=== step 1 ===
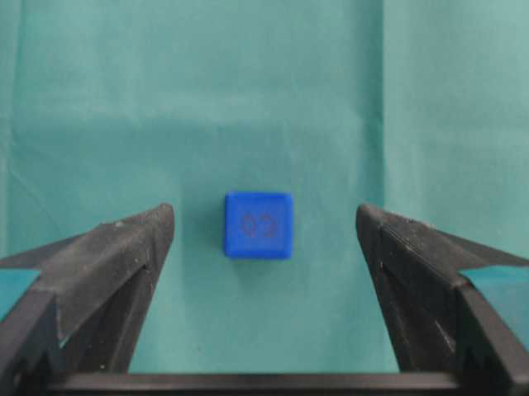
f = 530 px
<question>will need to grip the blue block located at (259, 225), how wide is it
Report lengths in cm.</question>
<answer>3.9cm.</answer>
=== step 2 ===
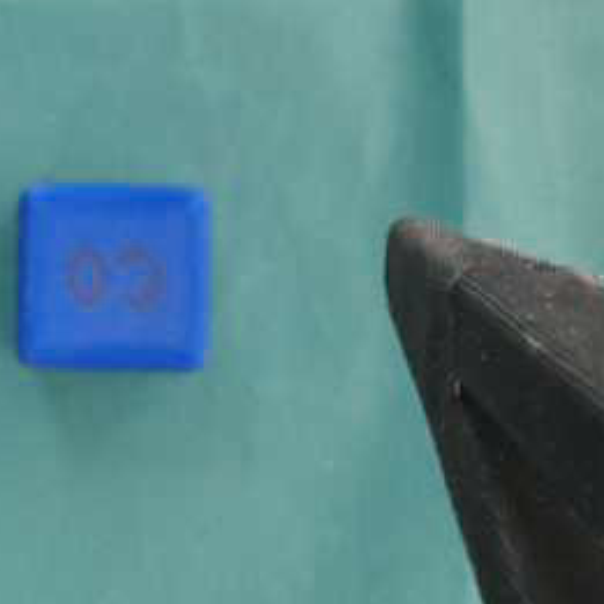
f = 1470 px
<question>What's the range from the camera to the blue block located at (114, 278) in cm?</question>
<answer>30.2cm.</answer>
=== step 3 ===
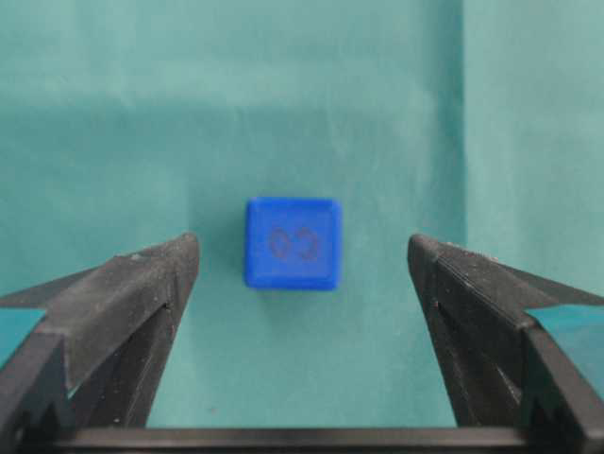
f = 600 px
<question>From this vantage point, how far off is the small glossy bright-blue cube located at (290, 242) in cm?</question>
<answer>24.5cm.</answer>
